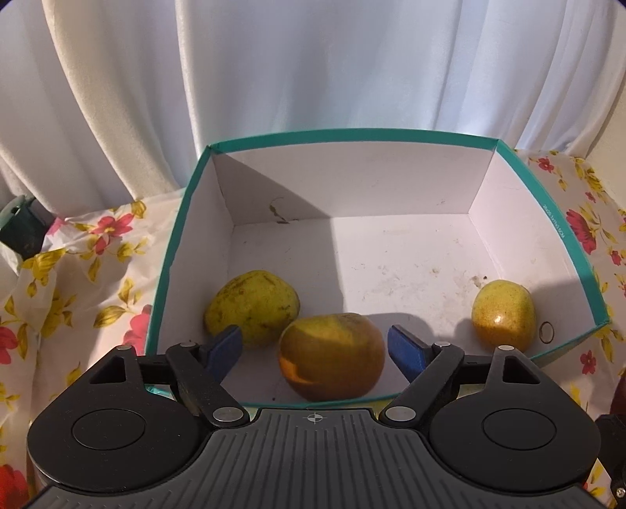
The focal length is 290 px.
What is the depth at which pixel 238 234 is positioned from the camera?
12.29 inches

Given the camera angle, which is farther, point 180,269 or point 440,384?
point 180,269

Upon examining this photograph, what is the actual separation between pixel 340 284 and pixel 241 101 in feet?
0.719

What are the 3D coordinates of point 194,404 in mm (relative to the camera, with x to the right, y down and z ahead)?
(-31, 38, 65)

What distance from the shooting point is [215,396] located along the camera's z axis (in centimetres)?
6.7

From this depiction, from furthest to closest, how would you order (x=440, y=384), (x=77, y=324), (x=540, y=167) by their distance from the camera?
(x=540, y=167) > (x=77, y=324) > (x=440, y=384)

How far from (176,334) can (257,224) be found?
7.13 inches

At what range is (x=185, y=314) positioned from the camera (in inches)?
6.99

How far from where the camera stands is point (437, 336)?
23.6 cm

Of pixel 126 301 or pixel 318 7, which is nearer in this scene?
pixel 318 7

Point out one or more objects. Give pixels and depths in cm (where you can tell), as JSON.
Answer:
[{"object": "orange-brown fruit", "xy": [332, 356]}, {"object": "yellow-orange fruit", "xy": [504, 314], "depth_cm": 19.1}, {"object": "teal box", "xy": [351, 134], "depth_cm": 24.0}, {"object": "yellow-green fruit", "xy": [252, 307], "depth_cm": 20.0}]

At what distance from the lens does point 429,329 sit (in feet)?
0.788

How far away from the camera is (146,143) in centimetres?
27.8

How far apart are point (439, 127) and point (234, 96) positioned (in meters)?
0.285

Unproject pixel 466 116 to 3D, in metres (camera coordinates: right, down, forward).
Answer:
(0.223, -0.207, 0.348)

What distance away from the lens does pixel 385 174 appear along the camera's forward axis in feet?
0.900

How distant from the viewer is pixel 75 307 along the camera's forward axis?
0.261m

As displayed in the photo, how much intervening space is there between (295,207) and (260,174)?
0.056m
